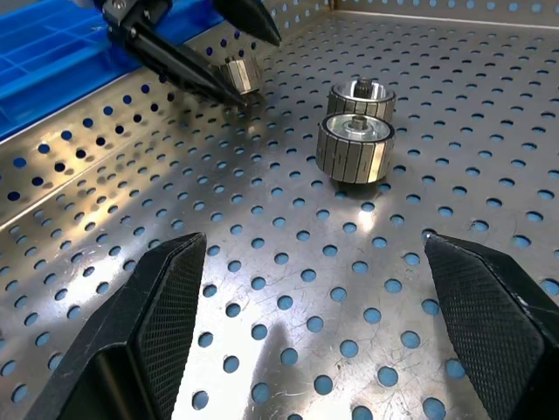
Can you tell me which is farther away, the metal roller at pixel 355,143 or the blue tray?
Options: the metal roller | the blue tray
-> the blue tray
